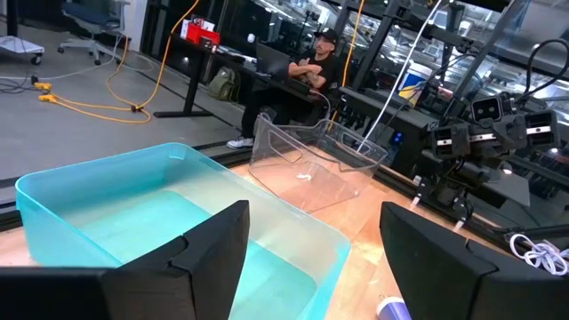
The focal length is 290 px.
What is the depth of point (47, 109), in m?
2.20
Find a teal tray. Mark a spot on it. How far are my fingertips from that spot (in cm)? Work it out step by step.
Where the fingertips would meet: at (313, 213), depth ≈ 11.0 cm
Teal tray: at (169, 221), depth ≈ 33.9 cm
Forward = object depth − fingertip depth = 33.9 − 11.0 = 22.9 cm
Right of the fingertips ≈ -14.9 cm
Down from the fingertips ≈ 5.0 cm
Straight-line distance = √(forward² + right² + down²) = √(22.9² + (-14.9)² + 5.0²) = 27.8 cm
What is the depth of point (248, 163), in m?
0.56
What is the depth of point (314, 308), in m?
0.29
